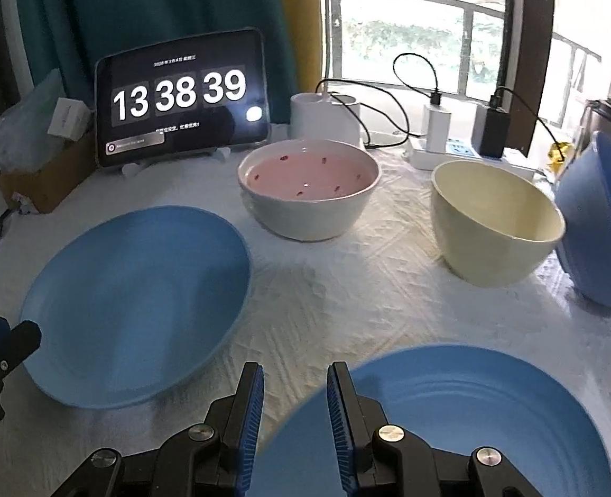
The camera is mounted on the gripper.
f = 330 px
In the actual world, pixel 273,5 is how far from pixel 367,470?
A) 47.7 centimeters
B) 67.4 centimeters
A
What's the range from the camera to pixel 336,290?
A) 51.7 centimeters
B) 111.6 centimeters
C) 241.0 centimeters
D) 23.9 centimeters
D
what depth is pixel 390,83 at
A) 179.7 centimeters
B) 785.2 centimeters
C) 375.7 centimeters
A
Could you tell me how far apart pixel 353,435 and pixel 33,172 really are?
A) 93.8 centimeters
B) 21.8 centimeters
C) 10.5 centimeters
D) 45.2 centimeters
D
Can you tell how far pixel 33,172 is from the camera?
A) 30.1 centimeters
B) 45.5 centimeters
C) 68.5 centimeters
A
Distance, pixel 336,290 to pixel 183,181?
A) 7.0 centimeters
B) 16.0 centimeters
C) 10.6 centimeters
D) 24.2 centimeters
D
